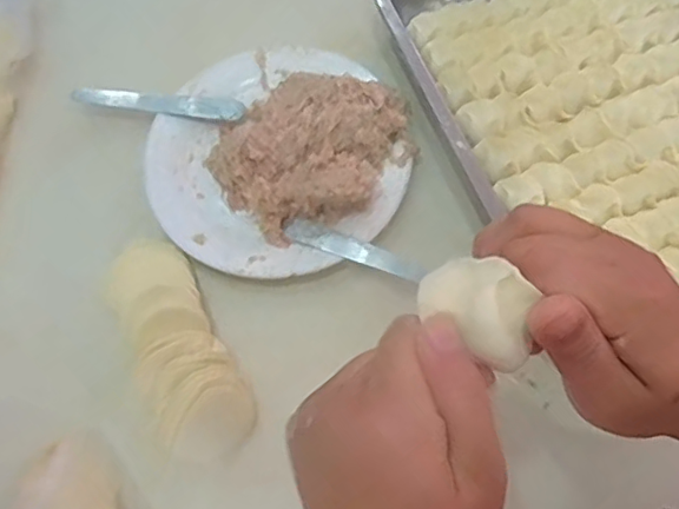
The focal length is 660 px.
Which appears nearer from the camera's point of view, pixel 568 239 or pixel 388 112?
pixel 568 239

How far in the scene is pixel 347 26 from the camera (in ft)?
2.10

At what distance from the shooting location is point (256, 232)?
0.55 meters

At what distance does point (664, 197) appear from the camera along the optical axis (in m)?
0.53

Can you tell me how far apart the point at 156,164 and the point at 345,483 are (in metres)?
0.41

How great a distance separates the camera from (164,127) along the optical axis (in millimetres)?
580

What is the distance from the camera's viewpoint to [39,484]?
435 millimetres

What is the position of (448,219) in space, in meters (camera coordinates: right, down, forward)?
(0.091, -0.029, 0.547)

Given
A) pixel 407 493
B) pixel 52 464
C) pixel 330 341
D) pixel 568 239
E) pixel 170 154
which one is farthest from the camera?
pixel 170 154

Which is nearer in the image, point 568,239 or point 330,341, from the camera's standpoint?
point 568,239

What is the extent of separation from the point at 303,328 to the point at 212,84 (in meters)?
0.24

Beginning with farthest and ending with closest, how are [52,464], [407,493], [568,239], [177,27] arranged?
[177,27], [52,464], [568,239], [407,493]

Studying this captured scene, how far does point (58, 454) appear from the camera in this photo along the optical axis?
1.492 ft

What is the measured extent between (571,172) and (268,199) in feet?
0.81

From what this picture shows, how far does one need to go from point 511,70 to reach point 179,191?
1.016 feet

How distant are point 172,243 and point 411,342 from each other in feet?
1.15

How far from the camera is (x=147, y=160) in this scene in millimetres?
568

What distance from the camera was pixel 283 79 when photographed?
1.970 feet

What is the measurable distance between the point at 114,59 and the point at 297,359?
348 millimetres

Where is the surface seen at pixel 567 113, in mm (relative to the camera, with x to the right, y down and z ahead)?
(199, -123, 572)

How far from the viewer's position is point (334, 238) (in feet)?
1.75

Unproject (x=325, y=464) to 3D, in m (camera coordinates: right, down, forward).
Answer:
(-0.005, 0.075, 0.233)
